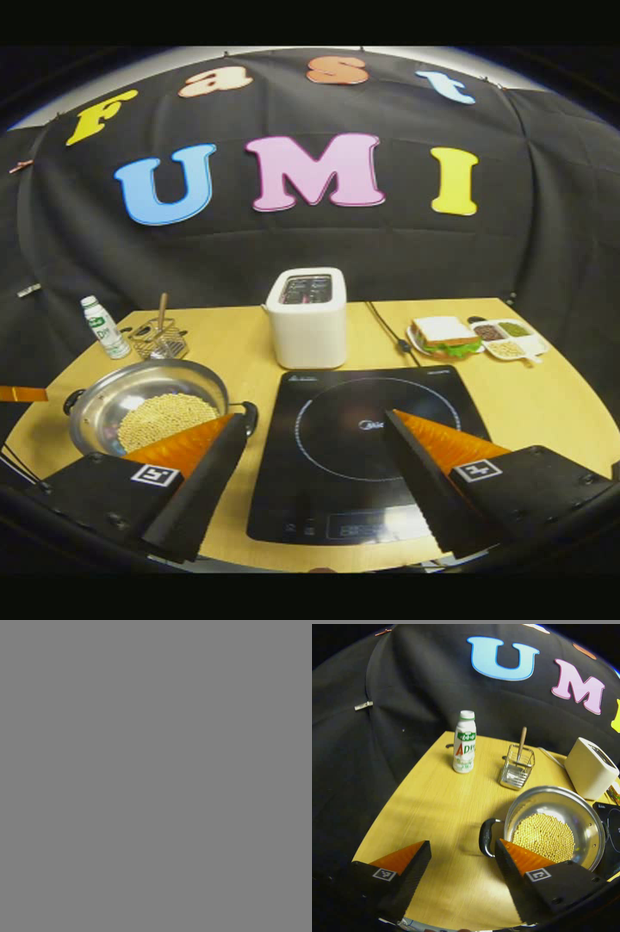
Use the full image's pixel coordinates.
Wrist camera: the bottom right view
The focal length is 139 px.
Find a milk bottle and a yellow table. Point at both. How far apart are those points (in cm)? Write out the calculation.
Milk bottle: pixel (464, 742), depth ≈ 33.5 cm
Yellow table: pixel (429, 803), depth ≈ 32.2 cm
Difference across the image ≈ 19.0 cm
Depth difference = 33.5 - 32.2 = 1.3 cm
Straight-line distance = √(difference across the image² + depth difference²) = √(19.0² + 1.3²) = 19.0 cm
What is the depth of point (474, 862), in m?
0.222
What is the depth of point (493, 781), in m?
0.399
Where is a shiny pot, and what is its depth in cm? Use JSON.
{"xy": [553, 825], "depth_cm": 28.1}
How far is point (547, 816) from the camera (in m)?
0.304
